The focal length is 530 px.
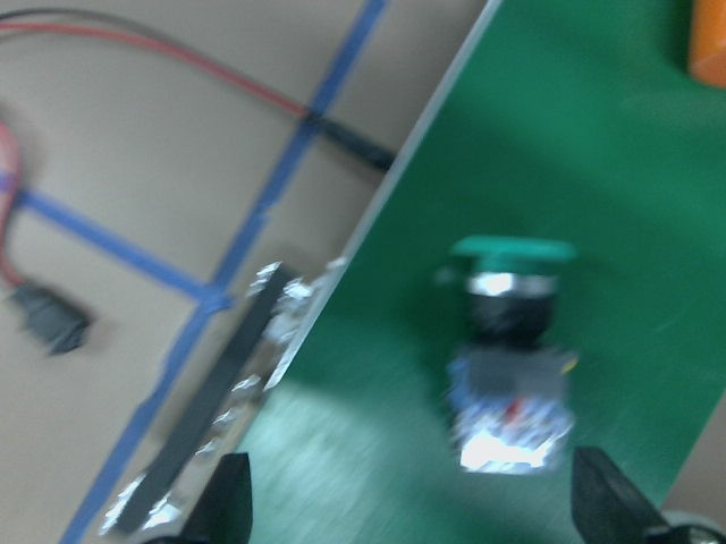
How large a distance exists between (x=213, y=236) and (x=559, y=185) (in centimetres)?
17.9

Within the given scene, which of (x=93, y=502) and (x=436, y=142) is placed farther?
(x=93, y=502)

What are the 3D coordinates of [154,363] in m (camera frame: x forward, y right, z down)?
(0.287, -0.115, 0.049)

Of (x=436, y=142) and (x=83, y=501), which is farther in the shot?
(x=83, y=501)

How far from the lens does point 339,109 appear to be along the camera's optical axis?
0.972ft

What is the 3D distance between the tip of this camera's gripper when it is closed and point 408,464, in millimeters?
61

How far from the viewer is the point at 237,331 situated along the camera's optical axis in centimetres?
28.5

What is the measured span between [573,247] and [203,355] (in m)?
0.197

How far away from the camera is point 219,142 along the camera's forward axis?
29.1 centimetres

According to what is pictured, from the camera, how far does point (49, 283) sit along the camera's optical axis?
11.11 inches

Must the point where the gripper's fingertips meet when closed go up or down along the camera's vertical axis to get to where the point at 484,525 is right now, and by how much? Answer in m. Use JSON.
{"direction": "down", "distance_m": 0.047}

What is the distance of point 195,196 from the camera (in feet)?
0.948

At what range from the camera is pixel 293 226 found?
0.962 ft

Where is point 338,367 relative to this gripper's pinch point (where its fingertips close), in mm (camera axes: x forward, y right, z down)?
(58, -24, -19)

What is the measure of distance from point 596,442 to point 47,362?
276mm

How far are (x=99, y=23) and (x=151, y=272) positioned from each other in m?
0.138

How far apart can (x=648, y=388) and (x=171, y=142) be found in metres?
0.264

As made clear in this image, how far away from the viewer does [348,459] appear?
21.6cm

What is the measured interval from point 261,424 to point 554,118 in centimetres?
17.9

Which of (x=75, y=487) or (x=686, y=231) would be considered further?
(x=75, y=487)

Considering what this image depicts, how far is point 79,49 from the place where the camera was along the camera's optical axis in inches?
11.17

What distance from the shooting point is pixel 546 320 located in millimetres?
220

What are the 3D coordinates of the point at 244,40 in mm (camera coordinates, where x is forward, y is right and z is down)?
(292, -67, -130)

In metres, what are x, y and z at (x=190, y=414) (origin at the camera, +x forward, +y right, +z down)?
(0.282, -0.094, 0.075)

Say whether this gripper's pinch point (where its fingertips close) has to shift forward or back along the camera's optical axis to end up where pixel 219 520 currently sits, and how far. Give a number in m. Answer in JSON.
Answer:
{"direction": "back", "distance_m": 0.043}
